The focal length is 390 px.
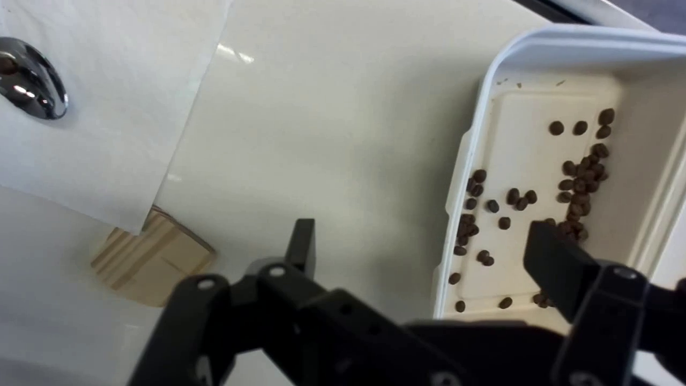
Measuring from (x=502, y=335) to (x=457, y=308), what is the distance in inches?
9.84

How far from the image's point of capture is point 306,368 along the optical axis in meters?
0.099

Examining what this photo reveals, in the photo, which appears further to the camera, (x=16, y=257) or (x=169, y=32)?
(x=16, y=257)

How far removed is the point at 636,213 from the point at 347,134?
20.5 centimetres

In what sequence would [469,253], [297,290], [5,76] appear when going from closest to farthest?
[297,290] → [5,76] → [469,253]

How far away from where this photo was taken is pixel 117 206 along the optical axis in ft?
0.868

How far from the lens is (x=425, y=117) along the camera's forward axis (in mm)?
270

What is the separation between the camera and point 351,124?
0.266 m

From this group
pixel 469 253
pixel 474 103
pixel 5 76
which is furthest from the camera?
pixel 469 253

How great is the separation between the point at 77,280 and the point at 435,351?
0.967 feet

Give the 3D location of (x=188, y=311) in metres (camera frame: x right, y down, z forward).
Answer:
(-0.039, 0.029, 0.096)

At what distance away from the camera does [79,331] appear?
295 mm

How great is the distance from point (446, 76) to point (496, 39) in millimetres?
39

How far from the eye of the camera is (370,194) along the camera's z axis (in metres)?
0.286

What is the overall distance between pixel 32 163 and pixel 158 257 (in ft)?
0.316

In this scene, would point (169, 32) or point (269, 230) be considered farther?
point (269, 230)

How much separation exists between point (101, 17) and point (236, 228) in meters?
0.151

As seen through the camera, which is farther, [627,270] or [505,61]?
[505,61]

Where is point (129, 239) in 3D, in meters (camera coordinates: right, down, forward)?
(-0.149, 0.031, 0.270)

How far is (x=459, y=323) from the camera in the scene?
0.097 meters

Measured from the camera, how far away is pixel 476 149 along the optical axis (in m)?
0.280

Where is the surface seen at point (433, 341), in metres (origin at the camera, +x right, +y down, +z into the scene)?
(0.019, 0.033, 0.087)

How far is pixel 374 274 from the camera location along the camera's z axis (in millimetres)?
313
